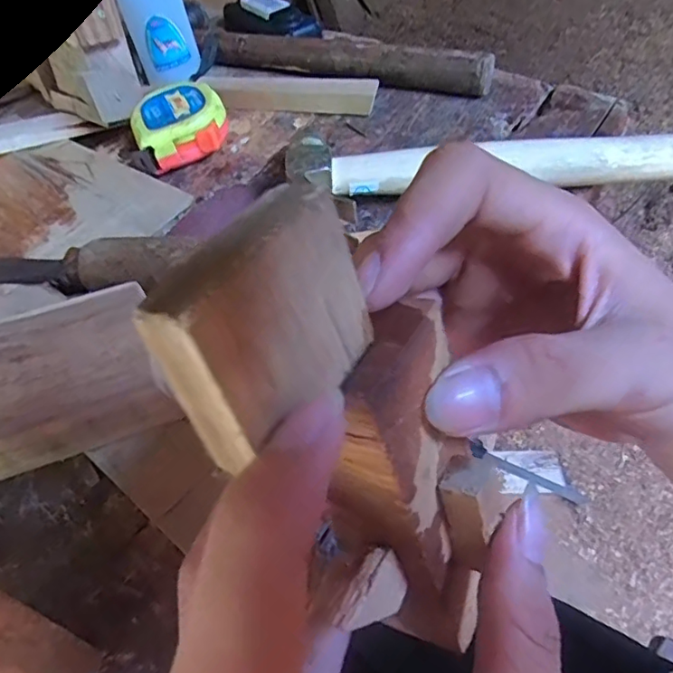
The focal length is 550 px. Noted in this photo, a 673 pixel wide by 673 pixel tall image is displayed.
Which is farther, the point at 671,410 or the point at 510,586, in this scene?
the point at 671,410

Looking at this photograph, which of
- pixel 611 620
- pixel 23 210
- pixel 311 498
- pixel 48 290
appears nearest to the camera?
pixel 311 498

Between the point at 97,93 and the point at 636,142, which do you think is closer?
the point at 636,142

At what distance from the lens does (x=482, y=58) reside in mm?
419

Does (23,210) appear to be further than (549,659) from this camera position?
Yes

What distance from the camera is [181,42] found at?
46.3 cm

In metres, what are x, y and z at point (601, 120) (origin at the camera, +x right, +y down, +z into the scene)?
(0.195, -0.159, 0.408)

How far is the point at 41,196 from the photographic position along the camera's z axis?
14.64 inches

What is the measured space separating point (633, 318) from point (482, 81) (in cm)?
33.3

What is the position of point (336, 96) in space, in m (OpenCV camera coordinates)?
(0.000, -0.190, 0.438)

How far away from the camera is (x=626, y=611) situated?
103.6cm

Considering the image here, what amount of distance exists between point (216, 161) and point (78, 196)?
10.2 cm

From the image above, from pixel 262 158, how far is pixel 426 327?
1.071 feet

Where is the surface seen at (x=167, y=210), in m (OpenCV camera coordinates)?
(-0.108, -0.081, 0.356)

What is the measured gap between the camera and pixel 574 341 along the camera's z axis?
5.56 inches

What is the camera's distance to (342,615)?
126 millimetres

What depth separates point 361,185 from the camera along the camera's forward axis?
342mm

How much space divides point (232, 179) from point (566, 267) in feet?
0.947

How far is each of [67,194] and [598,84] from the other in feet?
8.965

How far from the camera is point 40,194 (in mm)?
372

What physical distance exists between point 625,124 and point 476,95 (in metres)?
0.111

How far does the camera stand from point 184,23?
0.464 meters

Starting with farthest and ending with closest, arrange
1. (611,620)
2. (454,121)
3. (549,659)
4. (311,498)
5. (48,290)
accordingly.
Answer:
(611,620) > (454,121) > (48,290) > (549,659) > (311,498)
